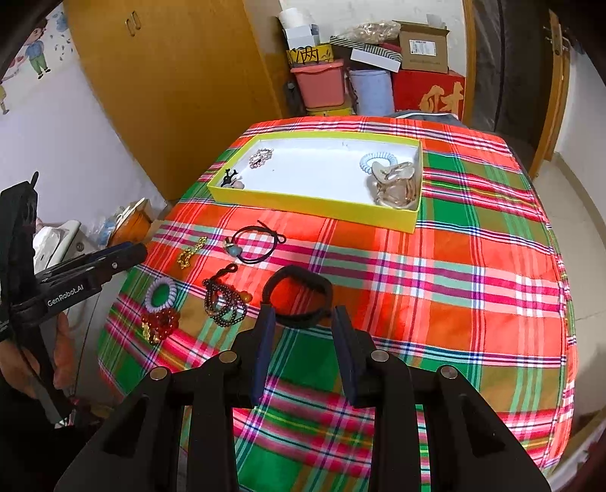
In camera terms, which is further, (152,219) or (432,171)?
(152,219)

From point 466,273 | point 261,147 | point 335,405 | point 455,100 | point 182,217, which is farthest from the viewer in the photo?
point 455,100

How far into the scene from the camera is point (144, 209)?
821 millimetres

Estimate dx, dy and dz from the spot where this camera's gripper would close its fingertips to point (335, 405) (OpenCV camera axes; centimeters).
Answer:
(2.5, 8.1, 2.1)

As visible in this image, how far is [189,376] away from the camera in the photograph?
70mm

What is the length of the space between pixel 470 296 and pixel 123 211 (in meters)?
1.223

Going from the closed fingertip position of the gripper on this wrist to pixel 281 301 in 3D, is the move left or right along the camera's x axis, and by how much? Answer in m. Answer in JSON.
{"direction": "left", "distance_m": 0.020}

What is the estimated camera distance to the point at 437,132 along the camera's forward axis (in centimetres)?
33.0

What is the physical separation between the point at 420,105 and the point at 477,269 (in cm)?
109.7

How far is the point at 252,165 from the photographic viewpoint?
35.7cm

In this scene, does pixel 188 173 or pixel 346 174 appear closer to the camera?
pixel 346 174

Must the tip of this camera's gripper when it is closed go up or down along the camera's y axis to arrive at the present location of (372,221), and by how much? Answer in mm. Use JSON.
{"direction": "up", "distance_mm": 70}

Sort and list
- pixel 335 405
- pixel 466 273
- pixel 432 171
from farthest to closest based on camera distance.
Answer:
1. pixel 432 171
2. pixel 466 273
3. pixel 335 405

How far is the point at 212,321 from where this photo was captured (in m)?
0.217

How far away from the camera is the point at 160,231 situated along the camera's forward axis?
32.6 centimetres

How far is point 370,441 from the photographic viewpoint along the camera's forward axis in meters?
0.126

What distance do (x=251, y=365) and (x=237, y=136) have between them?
0.916 metres

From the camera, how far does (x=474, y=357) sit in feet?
0.457

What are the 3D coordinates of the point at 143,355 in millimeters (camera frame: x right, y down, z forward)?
(-184, 118, 205)

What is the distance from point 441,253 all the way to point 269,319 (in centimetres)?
18.4

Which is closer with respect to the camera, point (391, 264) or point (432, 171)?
point (391, 264)

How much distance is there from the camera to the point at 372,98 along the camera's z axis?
836 mm

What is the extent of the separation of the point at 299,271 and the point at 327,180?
5.75 inches

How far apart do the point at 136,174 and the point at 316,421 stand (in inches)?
51.39

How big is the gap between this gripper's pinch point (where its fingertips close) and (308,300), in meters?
0.080

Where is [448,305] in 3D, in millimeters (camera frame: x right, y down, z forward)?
(129, 46, 173)

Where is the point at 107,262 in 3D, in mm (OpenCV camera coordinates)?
(-159, 8, 140)
